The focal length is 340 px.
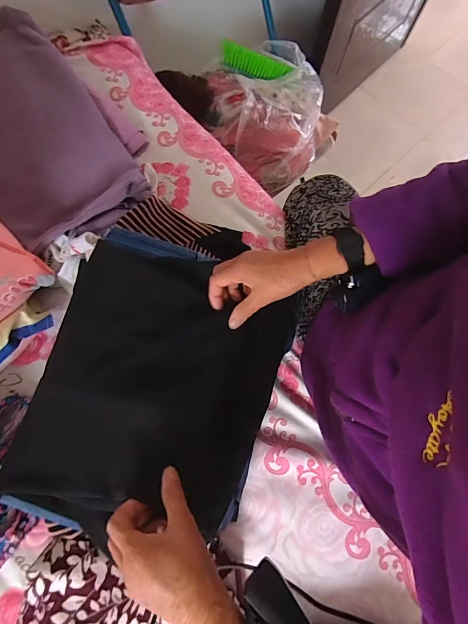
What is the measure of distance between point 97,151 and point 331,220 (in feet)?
1.388

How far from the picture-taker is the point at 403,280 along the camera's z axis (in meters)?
0.363

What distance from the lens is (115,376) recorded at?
0.405m

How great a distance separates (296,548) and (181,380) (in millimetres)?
286

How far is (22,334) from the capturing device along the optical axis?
49.7 cm

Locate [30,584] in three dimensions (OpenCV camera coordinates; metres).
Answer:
(-0.245, 0.326, 0.435)

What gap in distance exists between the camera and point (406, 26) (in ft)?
4.798

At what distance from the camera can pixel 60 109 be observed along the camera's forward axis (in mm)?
560

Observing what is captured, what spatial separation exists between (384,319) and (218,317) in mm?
198

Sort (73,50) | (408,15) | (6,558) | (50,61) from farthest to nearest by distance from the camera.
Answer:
(408,15), (73,50), (50,61), (6,558)

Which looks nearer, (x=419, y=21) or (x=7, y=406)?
(x=7, y=406)

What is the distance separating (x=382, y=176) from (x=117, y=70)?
120.0 centimetres

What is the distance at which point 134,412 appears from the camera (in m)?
0.403

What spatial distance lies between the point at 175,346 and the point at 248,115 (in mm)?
672

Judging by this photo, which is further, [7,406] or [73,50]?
[73,50]

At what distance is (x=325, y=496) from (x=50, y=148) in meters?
0.712

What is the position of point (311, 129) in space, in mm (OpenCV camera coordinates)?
(207, -490, 879)

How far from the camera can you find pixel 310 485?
51.2 centimetres

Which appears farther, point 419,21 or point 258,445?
point 419,21

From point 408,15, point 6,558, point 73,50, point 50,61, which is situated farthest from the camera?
point 408,15

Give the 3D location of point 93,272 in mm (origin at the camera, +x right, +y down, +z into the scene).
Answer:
(-171, -50, 415)

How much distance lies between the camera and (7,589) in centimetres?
47.2

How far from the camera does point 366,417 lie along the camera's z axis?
0.327 m
